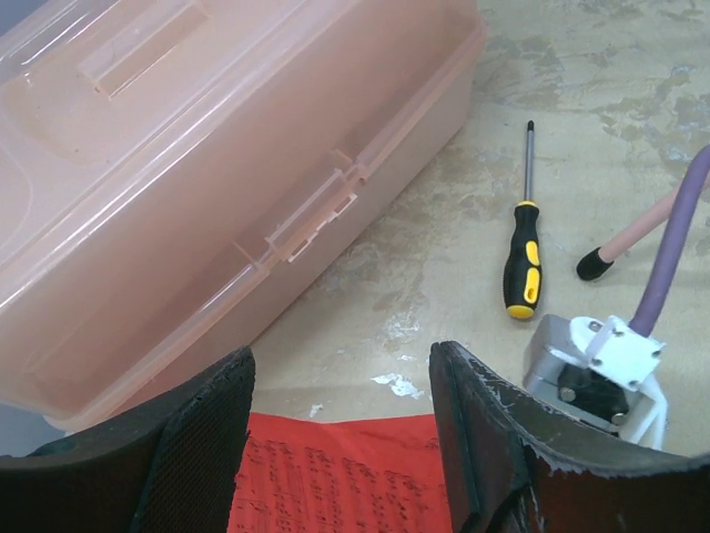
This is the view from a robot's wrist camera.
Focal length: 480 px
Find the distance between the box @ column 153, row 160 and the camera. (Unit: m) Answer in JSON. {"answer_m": 0.248}
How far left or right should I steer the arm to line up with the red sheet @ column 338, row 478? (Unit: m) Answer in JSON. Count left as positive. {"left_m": 0.019}
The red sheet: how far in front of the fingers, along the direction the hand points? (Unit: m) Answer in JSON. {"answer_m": 0.046}
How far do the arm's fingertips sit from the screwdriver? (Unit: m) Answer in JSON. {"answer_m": 0.260}
